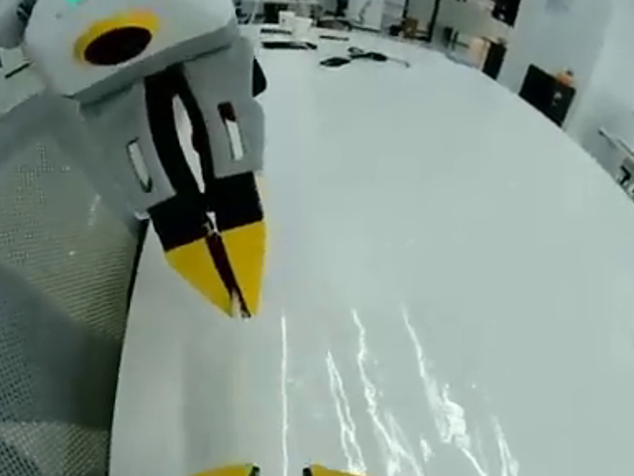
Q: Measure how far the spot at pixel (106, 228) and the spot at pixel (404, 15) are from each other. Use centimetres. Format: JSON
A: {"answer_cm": 630.1}
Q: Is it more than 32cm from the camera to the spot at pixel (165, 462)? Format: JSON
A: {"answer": false}
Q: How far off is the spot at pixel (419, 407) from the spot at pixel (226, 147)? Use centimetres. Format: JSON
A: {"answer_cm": 20.4}
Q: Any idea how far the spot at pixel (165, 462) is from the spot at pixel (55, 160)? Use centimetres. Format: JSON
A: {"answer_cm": 25.3}
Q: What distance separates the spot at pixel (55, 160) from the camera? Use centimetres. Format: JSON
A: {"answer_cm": 23.1}
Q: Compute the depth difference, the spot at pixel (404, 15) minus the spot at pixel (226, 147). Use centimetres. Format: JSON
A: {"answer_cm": 480.6}
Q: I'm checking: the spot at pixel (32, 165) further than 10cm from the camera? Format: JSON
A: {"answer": true}
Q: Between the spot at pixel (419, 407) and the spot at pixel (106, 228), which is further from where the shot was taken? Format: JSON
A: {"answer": "spot at pixel (106, 228)"}
